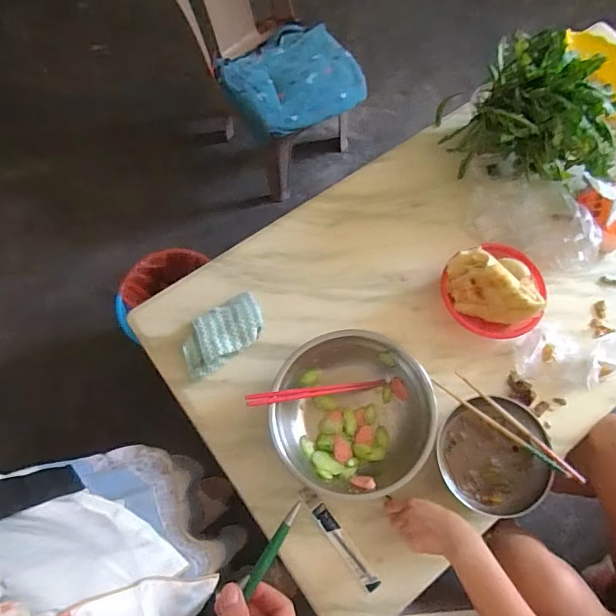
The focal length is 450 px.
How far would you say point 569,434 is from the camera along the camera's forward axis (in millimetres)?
722

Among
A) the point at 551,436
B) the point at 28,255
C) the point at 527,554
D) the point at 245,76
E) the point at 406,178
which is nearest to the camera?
the point at 527,554

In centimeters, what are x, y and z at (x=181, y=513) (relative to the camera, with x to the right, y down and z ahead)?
(-20.5, 33.4, 74.5)

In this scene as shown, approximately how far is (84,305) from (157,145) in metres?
0.569

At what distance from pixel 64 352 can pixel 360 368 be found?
0.992 meters

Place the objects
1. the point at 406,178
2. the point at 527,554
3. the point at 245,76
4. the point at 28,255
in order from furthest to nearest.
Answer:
the point at 28,255 > the point at 245,76 > the point at 406,178 > the point at 527,554

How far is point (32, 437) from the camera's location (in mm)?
1226

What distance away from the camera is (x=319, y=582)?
657 mm

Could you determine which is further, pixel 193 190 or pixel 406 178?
pixel 193 190

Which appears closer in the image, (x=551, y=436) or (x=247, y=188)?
(x=551, y=436)

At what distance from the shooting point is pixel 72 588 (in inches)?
12.90

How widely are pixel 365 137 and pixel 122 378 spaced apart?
1.145 m

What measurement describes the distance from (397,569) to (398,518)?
0.276 feet

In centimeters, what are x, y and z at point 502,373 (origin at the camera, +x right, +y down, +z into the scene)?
(33.9, 11.4, 76.3)

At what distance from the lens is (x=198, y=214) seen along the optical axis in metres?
1.509

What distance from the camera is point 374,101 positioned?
1.685 meters

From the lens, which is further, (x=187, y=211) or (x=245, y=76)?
(x=187, y=211)

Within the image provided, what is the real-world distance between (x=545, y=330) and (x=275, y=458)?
19.57 inches

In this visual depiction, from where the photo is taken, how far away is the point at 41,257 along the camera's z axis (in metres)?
1.441

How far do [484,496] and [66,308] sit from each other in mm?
1263

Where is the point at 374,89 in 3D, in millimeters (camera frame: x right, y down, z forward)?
(252, -826, 1707)

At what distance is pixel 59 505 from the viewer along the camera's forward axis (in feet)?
1.436

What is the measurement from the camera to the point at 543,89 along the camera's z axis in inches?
29.14
